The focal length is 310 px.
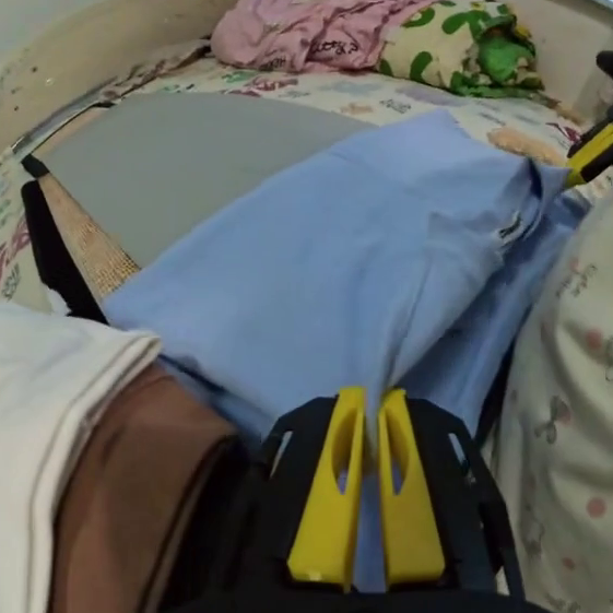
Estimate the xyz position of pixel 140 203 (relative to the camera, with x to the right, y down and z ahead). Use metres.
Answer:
(-0.264, -0.171, 0.453)

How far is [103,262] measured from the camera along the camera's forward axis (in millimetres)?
385

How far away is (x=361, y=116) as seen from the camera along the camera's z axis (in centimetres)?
54.7

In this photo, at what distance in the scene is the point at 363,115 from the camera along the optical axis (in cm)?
55.1

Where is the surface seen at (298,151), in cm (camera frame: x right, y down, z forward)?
(-2.0, -24.9, 47.5)

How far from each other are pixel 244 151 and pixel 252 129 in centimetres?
9.4

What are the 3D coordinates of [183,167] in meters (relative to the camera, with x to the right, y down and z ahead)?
(-0.213, -0.241, 0.493)

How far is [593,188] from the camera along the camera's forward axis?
47.0cm

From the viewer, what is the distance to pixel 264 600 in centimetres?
4.0

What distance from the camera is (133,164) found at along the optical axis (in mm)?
556

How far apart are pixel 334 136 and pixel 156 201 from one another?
29.9 cm

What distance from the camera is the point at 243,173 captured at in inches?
17.82

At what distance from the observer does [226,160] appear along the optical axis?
48.6cm

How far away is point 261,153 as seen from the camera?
485 mm
